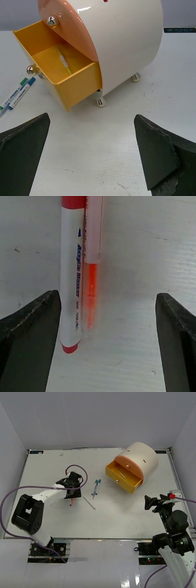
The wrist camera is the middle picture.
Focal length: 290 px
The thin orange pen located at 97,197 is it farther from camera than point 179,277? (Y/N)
N

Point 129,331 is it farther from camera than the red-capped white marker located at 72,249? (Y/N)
Y

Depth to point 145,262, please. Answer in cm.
17.2 cm

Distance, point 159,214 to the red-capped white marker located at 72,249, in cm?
5.3 cm

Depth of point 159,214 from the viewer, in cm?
15.9 cm

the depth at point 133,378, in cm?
20.9 cm

